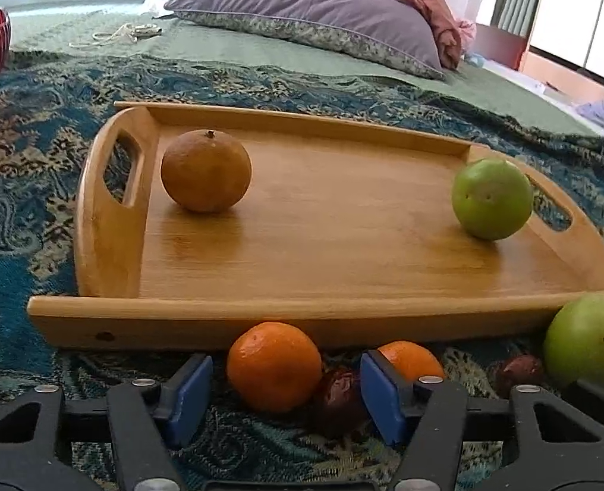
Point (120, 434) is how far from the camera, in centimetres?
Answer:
Roughly 7.4 centimetres.
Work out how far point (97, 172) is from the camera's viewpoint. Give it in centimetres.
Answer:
21.1 centimetres from the camera.
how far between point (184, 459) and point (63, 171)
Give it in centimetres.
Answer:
It comes to 22.1 centimetres.
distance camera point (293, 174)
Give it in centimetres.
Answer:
31.8 centimetres, roughly.
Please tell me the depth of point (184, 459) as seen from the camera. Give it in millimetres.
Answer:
Roughly 137 millimetres from the viewpoint.
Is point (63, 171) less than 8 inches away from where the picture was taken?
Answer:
No.
